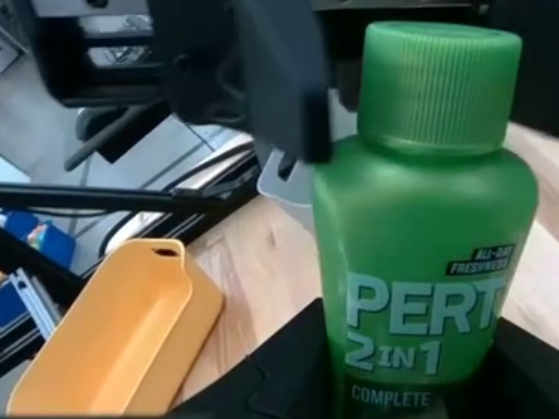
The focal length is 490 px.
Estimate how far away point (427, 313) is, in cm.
7.4
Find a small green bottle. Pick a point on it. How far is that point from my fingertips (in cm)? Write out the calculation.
Where the fingertips would meet: pixel (399, 320), depth ≈ 10.9 cm
Small green bottle: pixel (425, 266), depth ≈ 7.0 cm
Ahead = object depth − fingertip depth = 7.0 − 10.9 = -3.9 cm
Right of the fingertips ≈ 0.0 cm
Down from the fingertips ≈ -1.4 cm
Straight-line distance = √(ahead² + right² + down²) = √((-3.9)² + 0.0² + (-1.4)²) = 4.1 cm
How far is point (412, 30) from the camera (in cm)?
6.6
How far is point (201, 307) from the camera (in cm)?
47.7
